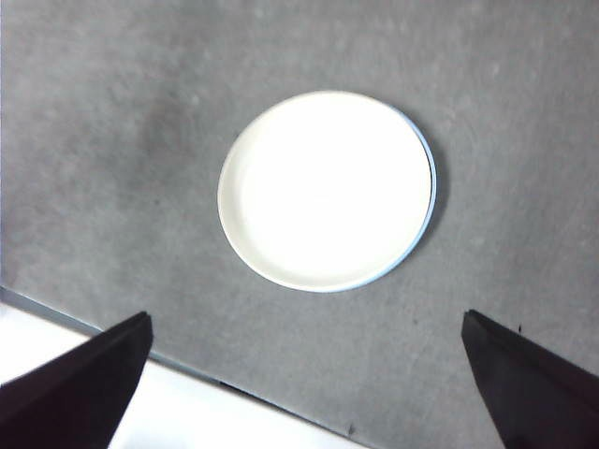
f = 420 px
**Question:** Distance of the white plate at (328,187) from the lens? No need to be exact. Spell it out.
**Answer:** seventeen inches

